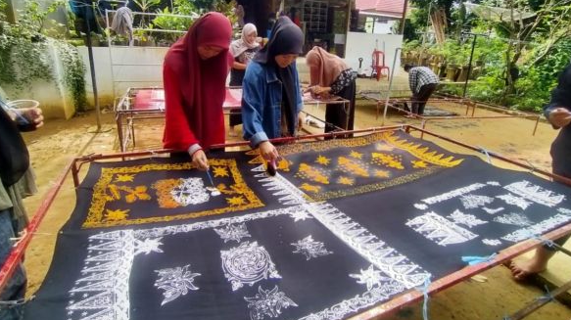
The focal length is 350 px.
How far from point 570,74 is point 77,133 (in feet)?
16.7

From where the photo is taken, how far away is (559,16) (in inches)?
263

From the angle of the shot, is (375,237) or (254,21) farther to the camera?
(254,21)

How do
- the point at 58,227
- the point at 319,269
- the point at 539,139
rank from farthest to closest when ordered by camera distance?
the point at 539,139
the point at 58,227
the point at 319,269

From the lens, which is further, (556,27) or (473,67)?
(473,67)

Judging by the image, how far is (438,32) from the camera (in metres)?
12.1

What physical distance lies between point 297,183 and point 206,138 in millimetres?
563

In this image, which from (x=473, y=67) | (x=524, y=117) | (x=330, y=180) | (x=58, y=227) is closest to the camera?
(x=330, y=180)

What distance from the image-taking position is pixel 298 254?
1.23 metres

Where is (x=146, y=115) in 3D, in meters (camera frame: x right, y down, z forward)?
(-1.66, -0.53, 4.17)

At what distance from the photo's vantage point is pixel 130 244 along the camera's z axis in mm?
1225

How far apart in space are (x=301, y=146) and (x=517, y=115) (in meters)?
5.32

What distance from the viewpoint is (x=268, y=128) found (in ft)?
6.81

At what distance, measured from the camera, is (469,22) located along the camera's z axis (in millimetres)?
11113

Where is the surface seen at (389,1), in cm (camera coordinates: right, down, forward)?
(470, -717, 1567)

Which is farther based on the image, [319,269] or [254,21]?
[254,21]

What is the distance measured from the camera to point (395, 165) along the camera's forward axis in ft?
6.57

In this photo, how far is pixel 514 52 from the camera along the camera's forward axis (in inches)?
281

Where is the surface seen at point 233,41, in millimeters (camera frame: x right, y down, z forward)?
(-764, -1748, 5144)

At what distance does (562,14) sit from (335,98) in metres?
5.73

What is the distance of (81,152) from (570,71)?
442 cm

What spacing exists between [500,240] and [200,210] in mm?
1195

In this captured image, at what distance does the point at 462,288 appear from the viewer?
215cm
